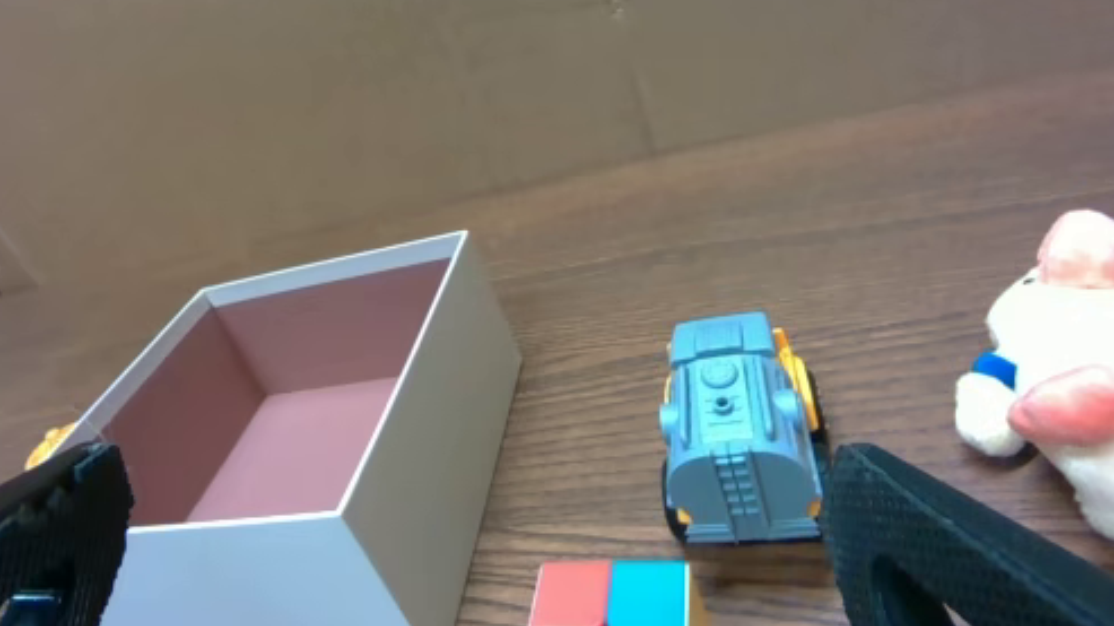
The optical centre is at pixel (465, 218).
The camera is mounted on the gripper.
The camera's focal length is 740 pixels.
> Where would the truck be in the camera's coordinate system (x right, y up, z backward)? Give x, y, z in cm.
(9.1, -7.1, -24.3)
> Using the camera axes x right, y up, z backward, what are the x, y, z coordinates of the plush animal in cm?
(18.6, -4.9, -22.1)
